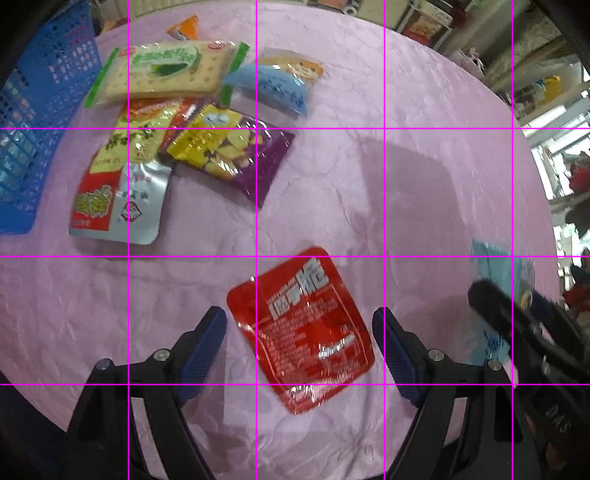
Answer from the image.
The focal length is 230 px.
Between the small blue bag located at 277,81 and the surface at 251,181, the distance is 85 millimeters.
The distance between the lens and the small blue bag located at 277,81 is 127 millimeters.
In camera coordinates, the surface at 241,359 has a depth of 95 millimeters.
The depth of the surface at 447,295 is 122 millimeters.
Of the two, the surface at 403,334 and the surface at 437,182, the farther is the surface at 437,182.
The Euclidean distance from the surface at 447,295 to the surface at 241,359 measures 128 millimeters.
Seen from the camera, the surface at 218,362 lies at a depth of 93 millimeters.
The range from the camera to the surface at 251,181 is 111 millimeters.
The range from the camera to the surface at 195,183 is 105 millimeters.
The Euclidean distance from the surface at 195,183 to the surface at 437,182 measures 158 millimeters.
